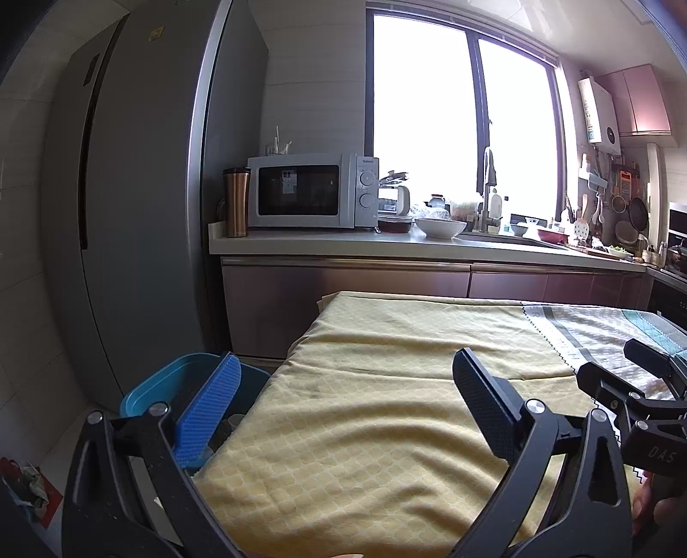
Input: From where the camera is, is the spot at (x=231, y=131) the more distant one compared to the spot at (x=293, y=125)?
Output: no
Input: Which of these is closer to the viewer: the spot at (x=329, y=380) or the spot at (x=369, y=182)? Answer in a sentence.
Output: I'd say the spot at (x=329, y=380).
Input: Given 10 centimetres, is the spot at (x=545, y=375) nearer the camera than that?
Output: no
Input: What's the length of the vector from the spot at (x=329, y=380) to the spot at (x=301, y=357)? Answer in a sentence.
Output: They're about 5.5 centimetres apart.
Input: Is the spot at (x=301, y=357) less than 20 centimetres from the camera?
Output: no
